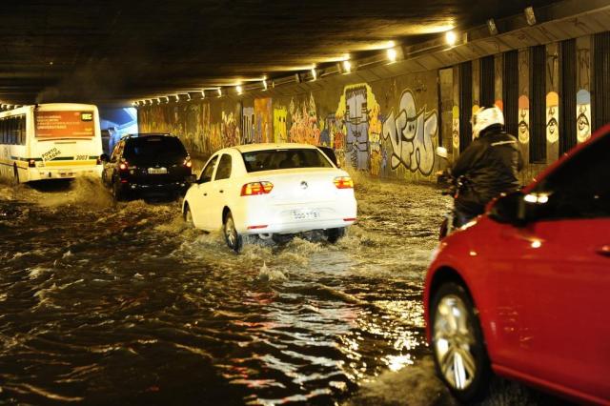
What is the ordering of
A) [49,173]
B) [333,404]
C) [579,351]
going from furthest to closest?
[49,173], [333,404], [579,351]

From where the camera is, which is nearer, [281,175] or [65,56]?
[281,175]

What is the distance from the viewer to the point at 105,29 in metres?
17.7

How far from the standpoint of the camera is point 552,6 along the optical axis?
16.9 meters

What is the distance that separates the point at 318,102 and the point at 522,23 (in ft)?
55.2

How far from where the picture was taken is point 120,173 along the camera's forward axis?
64.1 feet

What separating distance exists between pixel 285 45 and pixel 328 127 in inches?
424

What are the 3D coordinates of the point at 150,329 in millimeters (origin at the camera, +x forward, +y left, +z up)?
(7133, 1436, -1171)

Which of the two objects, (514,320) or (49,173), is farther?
(49,173)

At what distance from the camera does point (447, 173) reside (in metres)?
7.45

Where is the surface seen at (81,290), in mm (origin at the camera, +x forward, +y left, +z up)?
(9148, 2658, -1037)

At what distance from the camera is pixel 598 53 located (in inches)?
672

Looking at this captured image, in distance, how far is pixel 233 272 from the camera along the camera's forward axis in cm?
995

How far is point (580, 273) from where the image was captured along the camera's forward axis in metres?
3.68

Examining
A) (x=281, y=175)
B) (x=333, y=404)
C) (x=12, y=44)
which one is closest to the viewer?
(x=333, y=404)

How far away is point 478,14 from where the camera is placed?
720 inches

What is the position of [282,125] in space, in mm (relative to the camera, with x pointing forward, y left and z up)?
(39219, 1142, 3960)

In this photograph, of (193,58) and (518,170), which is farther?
(193,58)

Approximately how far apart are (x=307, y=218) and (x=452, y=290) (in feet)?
20.5

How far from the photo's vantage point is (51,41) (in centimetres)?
1980

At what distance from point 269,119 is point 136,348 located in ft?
116

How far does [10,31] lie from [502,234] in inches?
633

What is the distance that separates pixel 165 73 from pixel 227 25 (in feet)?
48.2
